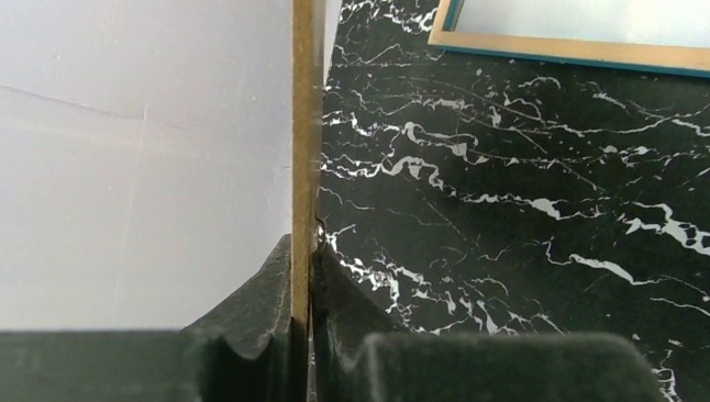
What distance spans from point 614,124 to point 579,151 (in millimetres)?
32

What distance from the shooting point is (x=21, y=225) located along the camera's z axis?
505mm

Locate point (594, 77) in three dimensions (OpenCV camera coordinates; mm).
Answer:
(196, -102, 405)

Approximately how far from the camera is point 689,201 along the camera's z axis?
0.350 meters

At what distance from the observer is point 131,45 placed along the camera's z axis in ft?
1.763

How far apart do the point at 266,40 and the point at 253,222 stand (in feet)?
0.843

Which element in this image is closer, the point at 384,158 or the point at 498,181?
the point at 498,181

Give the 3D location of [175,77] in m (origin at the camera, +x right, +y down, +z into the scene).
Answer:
(-0.226, -0.155, 0.575)

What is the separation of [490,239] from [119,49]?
463mm

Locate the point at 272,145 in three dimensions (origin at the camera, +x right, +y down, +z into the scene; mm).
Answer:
(-120, -80, 675)

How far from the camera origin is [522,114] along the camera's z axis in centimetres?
45.0

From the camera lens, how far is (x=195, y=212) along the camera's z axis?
0.627 m

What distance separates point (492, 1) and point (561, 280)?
274 mm

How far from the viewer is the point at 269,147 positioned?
674mm

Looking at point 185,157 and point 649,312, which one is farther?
point 185,157

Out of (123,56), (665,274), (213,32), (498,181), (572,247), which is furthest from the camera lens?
(213,32)

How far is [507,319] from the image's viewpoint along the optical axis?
44.3cm

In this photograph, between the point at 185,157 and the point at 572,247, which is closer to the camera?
the point at 572,247

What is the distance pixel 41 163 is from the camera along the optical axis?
505 mm

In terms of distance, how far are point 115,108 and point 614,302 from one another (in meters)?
0.543

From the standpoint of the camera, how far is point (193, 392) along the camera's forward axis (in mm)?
33

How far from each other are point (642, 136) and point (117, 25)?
0.537 metres

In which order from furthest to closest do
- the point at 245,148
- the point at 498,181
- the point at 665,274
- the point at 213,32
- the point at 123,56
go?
the point at 245,148 > the point at 213,32 > the point at 123,56 > the point at 498,181 > the point at 665,274
